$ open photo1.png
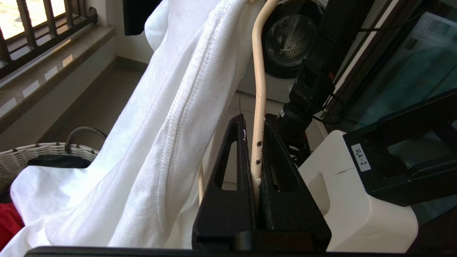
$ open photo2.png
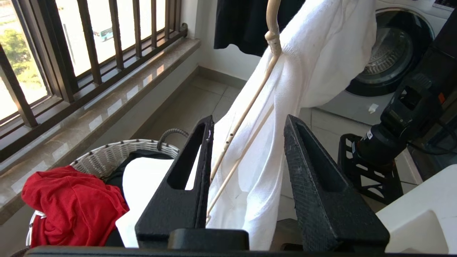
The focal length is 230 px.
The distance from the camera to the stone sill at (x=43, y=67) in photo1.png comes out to 2.9 feet.
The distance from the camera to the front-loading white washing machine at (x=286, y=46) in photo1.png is 5.2 feet.
